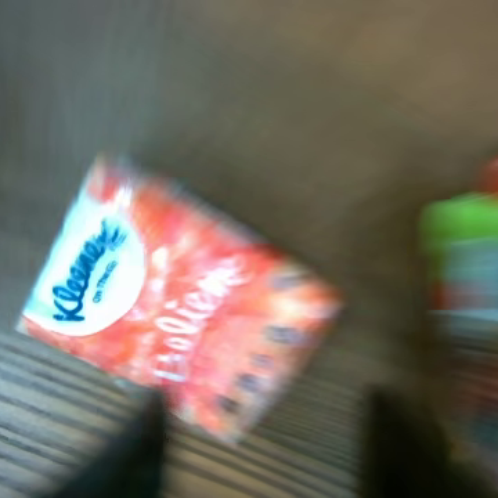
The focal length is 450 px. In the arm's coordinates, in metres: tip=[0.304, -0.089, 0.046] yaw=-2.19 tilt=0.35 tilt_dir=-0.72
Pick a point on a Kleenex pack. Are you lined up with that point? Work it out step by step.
Kleenex pack: at (177, 311)
Spot straight below the gripper: (268, 358)
Gap right in the picture: about -0.025 m
Gap up in the picture: about 0.013 m
Picture right, in the arm's axes = (cos(yaw), sin(yaw)) = (cos(-2.19), sin(-2.19)) = (-0.580, -0.814)
Picture up, in the arm's axes = (-sin(yaw), cos(yaw)) = (0.814, -0.580)
Move = gap right * picture right + gap up * picture up = -0.025 * (-0.580, -0.814) + 0.013 * (0.814, -0.580) = (0.025, 0.013) m
Goal = tip + move = (0.304, -0.089) + (0.025, 0.013) = (0.329, -0.076) m
Distance to move = sqrt(0.025^2 + 0.013^2) = 0.028 m
Lined up (within 0.02 m)? 0.028 >= 0.02, so no
